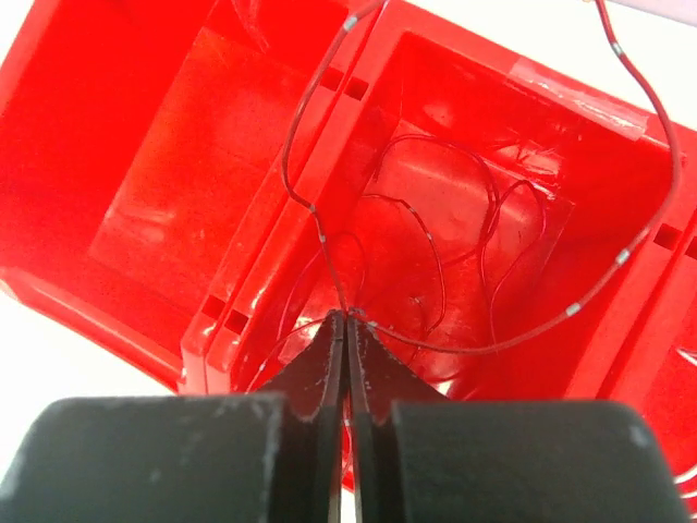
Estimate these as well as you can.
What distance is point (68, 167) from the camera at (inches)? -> 7.5 inches
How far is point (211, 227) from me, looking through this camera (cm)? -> 22.2 centimeters
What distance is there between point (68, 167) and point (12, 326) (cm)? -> 11.0 centimeters
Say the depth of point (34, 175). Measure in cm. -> 17.8 centimeters
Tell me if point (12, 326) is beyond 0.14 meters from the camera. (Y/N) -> Y
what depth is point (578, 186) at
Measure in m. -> 0.185 meters
